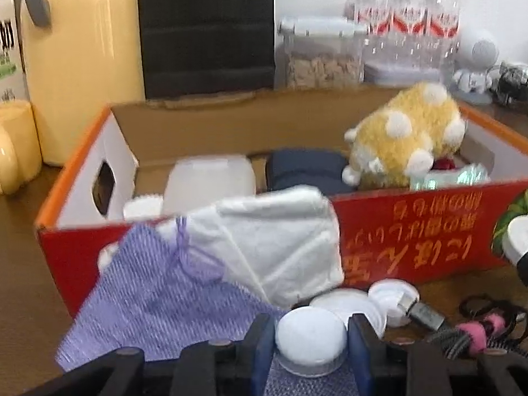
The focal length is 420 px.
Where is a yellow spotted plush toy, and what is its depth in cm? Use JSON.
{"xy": [395, 147], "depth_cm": 28.0}
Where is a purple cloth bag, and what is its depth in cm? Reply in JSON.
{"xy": [162, 297], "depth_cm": 18.0}
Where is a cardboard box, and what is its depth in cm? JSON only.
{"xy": [395, 233], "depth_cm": 22.7}
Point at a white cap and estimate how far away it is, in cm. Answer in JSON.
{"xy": [310, 338], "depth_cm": 13.8}
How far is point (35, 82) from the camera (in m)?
0.361
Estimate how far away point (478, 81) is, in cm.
68.5
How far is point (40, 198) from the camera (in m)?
0.346
